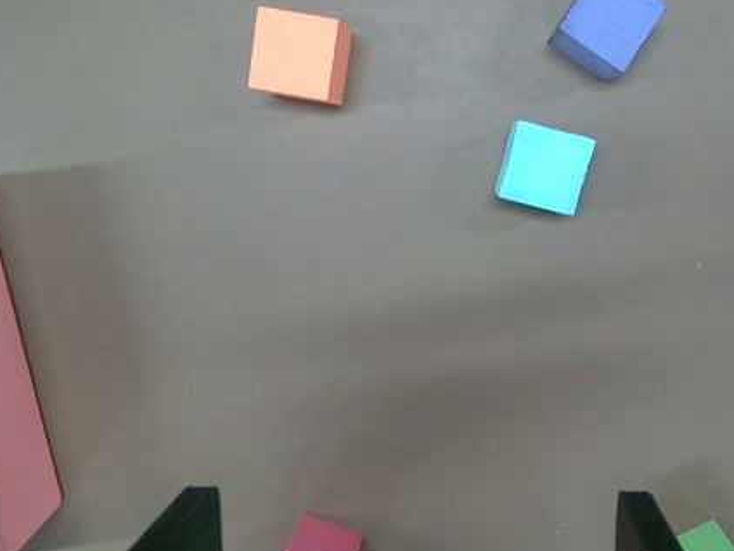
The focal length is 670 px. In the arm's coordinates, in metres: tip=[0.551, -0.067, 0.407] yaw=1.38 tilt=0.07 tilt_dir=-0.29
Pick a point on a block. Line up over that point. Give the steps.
Block: at (615, 14)
Going straight down, the gripper lands at: (455, 246)
Gap right in the image ~ 0.120 m
Gap up in the image ~ 0.177 m
Image right, in the arm's axes = (cos(yaw), sin(yaw)) = (cos(1.38), sin(1.38)) = (0.190, 0.982)
Image up, in the arm's axes = (-sin(yaw), cos(yaw)) = (-0.982, 0.190)
Move = gap right * image right + gap up * image up = 0.120 * (0.190, 0.982) + 0.177 * (-0.982, 0.190) = (-0.151, 0.151) m
New position = tip + move = (0.551, -0.067) + (-0.151, 0.151) = (0.400, 0.084) m
Distance to move = sqrt((-0.151)**2 + 0.151**2) = 0.214 m
Already lined up (within 0.02 m)? 0.214 >= 0.02, so no
